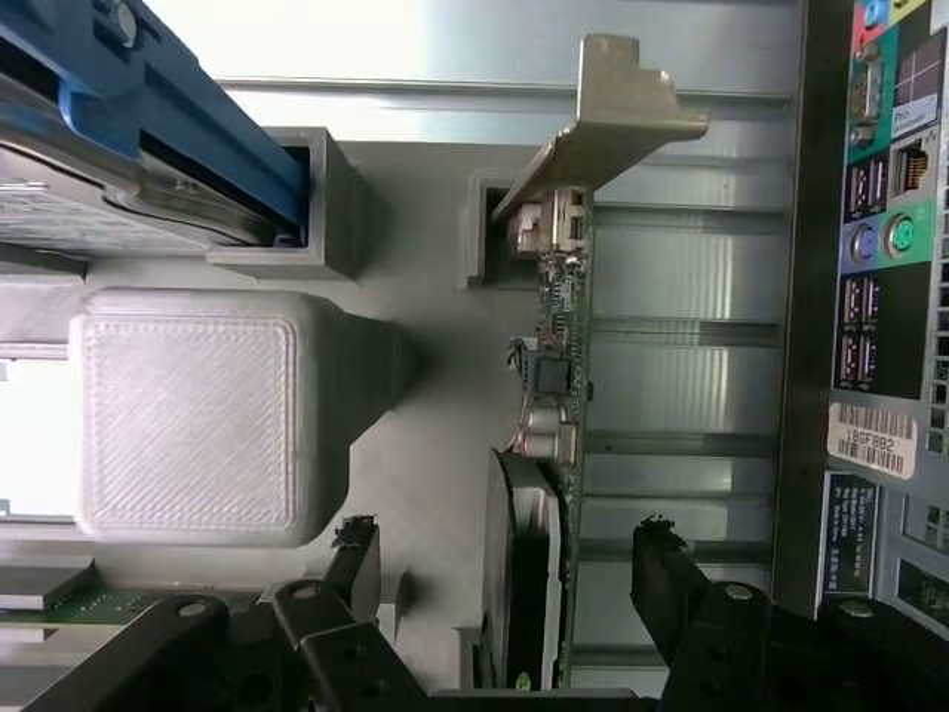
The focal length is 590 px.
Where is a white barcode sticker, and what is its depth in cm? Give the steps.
Position in the image: (874, 439)
Opposite edges: (867, 465), (877, 410)
Apparent size = √((877 - 867)² + (465 - 410)²) = 56 px
Physical size ≈ 1.7 cm
Depth = focal length · physical size / apparent size = 590 · 1.7 / 56 = 17.9 cm
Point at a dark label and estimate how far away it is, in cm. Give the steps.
Position in the image: (848, 536)
Opposite edges: (826, 533), (875, 536)
Apparent size = √((875 - 826)² + (536 - 533)²) = 49 px
Physical size ≈ 1.6 cm
Depth = focal length · physical size / apparent size = 590 · 1.6 / 49 = 19.3 cm
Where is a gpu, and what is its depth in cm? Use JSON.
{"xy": [556, 341], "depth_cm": 14.3}
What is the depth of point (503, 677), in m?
0.134
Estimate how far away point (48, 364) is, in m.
0.188
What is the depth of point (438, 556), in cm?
20.6
